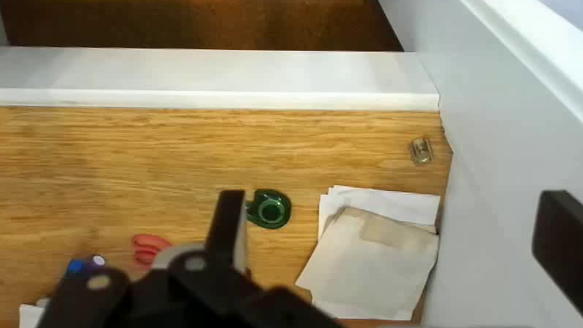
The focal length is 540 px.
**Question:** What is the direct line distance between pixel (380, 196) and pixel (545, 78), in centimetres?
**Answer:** 31.0 centimetres

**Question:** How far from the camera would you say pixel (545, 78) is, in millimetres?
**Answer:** 380 millimetres

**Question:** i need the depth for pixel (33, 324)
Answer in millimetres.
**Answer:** 769 millimetres

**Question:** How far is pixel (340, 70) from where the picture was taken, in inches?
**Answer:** 26.1 inches

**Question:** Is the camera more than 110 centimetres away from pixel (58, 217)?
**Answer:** No

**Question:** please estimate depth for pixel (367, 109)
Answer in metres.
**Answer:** 0.612 metres

